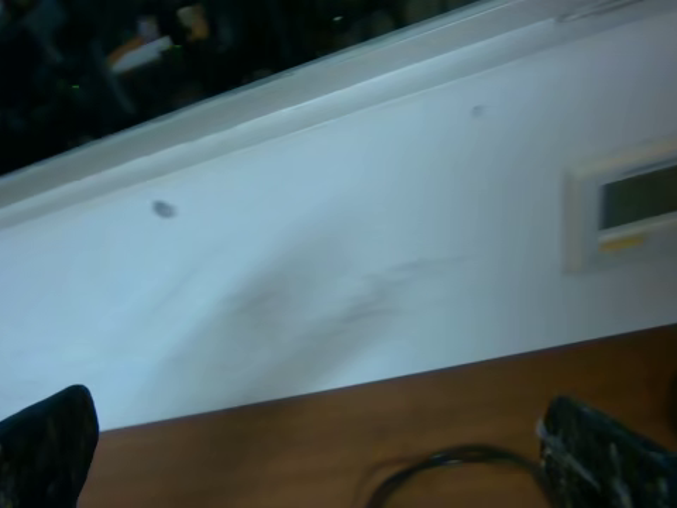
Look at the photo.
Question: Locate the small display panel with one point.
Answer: (645, 206)

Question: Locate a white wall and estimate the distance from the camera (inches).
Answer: (299, 268), 18.0 inches

